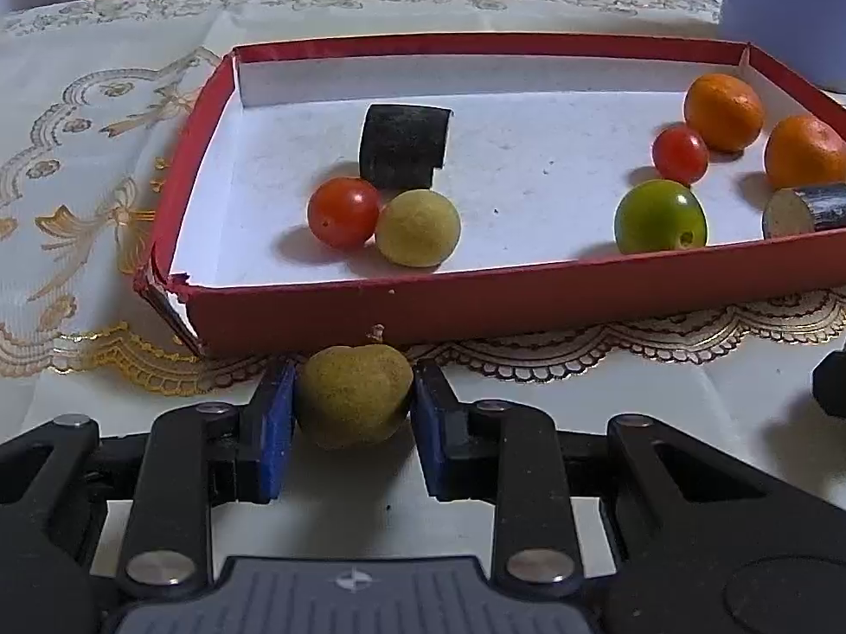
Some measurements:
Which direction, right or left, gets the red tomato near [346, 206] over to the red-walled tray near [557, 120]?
right
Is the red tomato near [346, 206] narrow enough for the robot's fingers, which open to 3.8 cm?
yes
